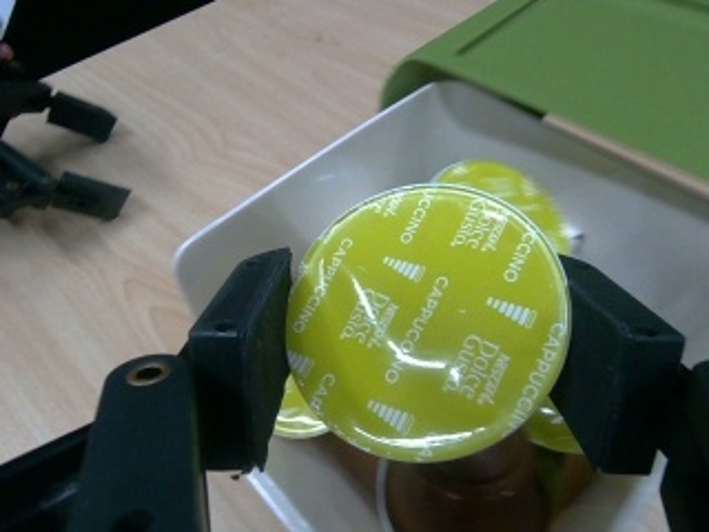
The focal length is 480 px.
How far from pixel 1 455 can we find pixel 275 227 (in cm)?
17.8

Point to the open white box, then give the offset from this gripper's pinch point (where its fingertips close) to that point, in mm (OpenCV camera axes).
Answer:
(668, 238), offset (100, -16, 55)

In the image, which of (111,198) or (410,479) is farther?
(111,198)

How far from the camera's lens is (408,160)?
21.0cm

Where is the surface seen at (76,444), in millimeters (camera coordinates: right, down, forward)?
(-37, 24, 64)

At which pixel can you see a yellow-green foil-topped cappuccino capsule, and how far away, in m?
[428, 322], 0.083 m

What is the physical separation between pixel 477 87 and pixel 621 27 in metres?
0.079

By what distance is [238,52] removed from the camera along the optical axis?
440 millimetres

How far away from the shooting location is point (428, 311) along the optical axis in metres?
0.084

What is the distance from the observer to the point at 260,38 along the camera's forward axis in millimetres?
452

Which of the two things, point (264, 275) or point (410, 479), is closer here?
point (264, 275)

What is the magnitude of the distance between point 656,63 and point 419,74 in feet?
0.305

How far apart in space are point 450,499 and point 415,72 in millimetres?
152

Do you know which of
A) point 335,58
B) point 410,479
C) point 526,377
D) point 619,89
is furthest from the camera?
point 335,58

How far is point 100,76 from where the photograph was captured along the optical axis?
1.387 feet

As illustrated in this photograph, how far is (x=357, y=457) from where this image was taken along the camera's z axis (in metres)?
0.183

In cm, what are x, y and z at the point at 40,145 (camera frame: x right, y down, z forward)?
(-23.8, -9.2, 36.7)

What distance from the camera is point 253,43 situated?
0.448 meters

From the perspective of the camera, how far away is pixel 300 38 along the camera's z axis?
1.474 feet
